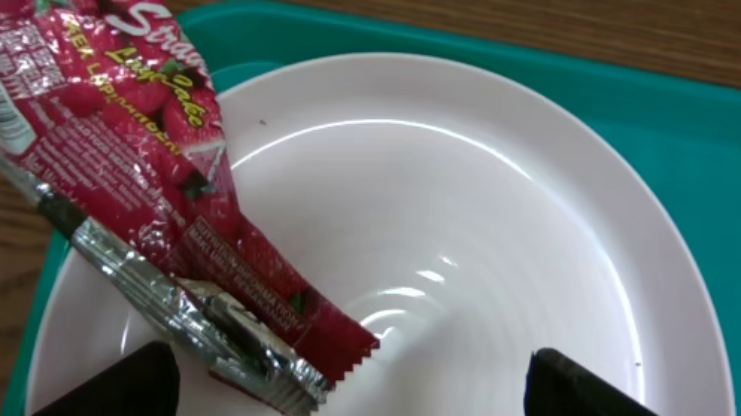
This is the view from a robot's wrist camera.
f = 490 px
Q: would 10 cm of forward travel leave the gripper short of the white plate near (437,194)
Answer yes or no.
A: no
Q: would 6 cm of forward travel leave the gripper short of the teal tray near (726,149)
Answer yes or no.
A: yes
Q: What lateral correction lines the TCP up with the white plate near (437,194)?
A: Roughly 2.8 cm right.
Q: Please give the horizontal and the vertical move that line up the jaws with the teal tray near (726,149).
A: Just 14.4 cm right and 0.8 cm up.
